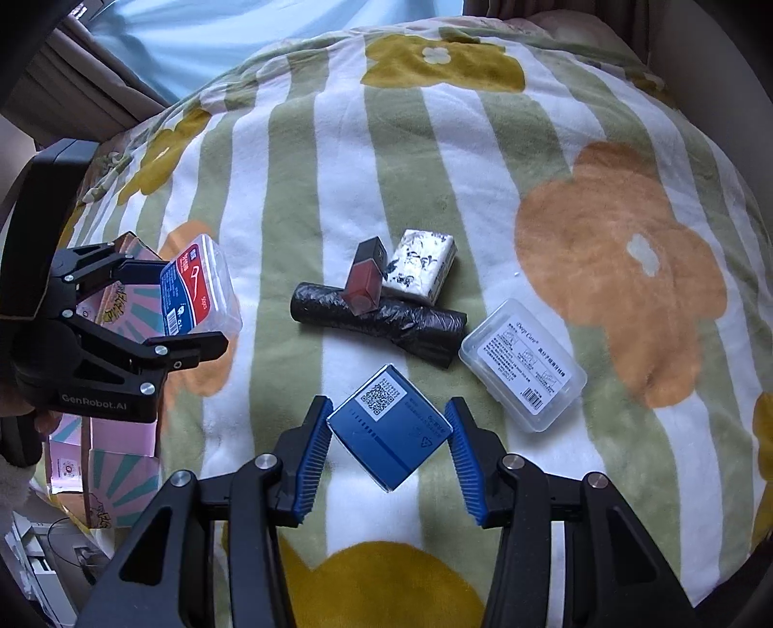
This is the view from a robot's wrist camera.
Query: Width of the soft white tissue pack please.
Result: I'd put it at 0.050 metres.
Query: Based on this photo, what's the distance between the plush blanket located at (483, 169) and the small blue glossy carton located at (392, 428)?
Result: I get 0.274 metres.
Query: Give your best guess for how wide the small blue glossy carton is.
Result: Approximately 0.035 metres.
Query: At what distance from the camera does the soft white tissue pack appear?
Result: 0.232 metres, roughly.
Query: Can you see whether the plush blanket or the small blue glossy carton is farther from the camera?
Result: It would be the plush blanket.
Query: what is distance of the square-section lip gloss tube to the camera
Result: About 0.220 metres.
